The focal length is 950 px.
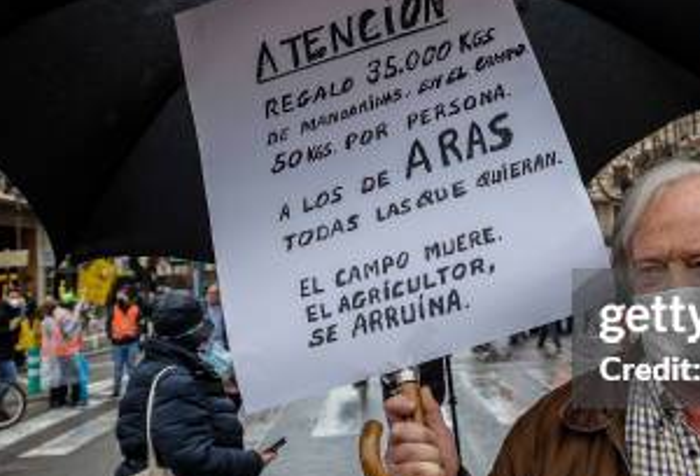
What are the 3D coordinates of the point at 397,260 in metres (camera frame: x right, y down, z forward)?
(0.09, 0.04, 1.66)

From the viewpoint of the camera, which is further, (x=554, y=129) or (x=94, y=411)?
(x=94, y=411)

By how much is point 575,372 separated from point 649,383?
5.5 inches

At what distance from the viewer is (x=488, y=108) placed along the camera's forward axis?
5.56ft

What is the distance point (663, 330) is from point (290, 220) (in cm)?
70

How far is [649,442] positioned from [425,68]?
0.81 metres

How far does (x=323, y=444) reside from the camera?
11010 millimetres

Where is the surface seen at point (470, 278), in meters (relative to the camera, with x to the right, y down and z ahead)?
(0.21, 0.07, 1.62)

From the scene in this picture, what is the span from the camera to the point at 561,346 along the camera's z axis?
75.1 ft

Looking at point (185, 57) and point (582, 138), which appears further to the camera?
point (582, 138)

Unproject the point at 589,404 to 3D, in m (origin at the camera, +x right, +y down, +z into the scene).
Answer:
(0.45, 0.31, 1.75)

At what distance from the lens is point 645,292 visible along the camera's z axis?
1697 mm

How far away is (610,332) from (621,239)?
8.4 inches

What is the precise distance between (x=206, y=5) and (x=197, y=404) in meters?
2.46

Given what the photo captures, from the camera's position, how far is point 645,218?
1773 mm

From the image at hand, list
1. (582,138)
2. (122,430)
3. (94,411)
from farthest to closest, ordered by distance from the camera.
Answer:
(94,411)
(122,430)
(582,138)

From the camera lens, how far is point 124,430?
4.01 metres

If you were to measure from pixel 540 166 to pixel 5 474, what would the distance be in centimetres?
1014

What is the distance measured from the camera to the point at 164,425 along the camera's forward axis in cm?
390

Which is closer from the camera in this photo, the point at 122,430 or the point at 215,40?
the point at 215,40

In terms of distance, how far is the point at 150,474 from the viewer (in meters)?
3.91

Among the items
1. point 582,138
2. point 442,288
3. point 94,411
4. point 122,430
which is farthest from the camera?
point 94,411

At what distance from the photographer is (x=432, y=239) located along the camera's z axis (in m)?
1.66
